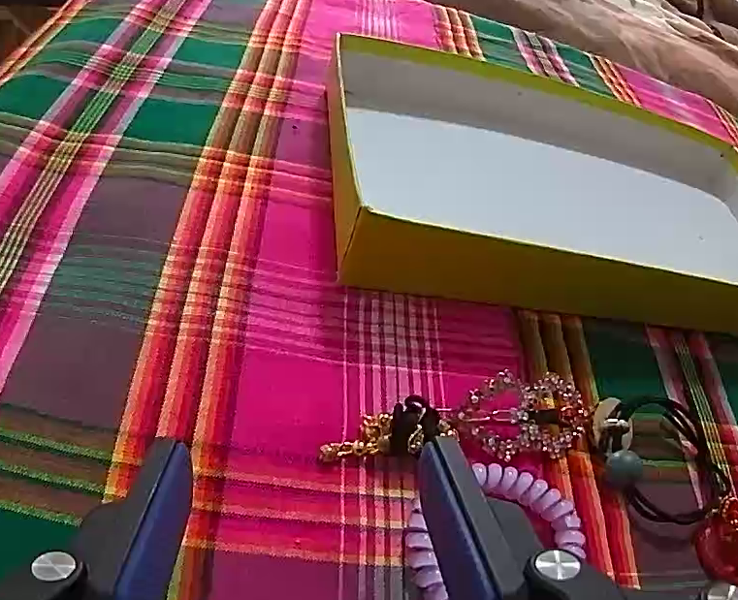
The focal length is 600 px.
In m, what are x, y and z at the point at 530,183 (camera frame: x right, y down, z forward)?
(0.081, -0.057, 0.287)

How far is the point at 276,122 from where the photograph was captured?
0.27 metres

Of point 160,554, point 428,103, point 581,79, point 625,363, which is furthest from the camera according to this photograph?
point 581,79

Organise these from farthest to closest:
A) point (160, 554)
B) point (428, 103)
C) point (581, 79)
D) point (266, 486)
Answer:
point (581, 79), point (428, 103), point (266, 486), point (160, 554)

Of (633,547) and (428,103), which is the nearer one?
(633,547)

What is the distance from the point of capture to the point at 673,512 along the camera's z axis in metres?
0.18

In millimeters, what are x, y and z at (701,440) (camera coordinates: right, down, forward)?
(127, 53, 197)

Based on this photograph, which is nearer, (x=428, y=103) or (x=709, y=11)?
(x=428, y=103)

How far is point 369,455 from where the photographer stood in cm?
16.7

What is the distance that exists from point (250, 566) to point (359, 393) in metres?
0.06

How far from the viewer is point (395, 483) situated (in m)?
0.16

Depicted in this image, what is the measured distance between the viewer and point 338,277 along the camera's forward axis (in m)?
0.20

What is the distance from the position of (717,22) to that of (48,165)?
152.0 cm

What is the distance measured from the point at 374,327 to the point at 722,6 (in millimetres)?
1535

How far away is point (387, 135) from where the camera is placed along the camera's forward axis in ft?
0.93

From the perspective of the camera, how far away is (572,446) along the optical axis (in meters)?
0.19

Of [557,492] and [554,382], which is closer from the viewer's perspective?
[557,492]

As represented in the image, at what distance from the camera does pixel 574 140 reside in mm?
330

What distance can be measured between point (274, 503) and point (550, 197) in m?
0.20

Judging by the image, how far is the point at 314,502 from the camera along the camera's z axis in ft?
0.50

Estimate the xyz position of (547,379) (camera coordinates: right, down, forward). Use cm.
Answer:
(6.1, 2.7, 19.5)

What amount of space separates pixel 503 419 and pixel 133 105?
0.21 m

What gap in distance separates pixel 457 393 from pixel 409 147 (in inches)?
5.37
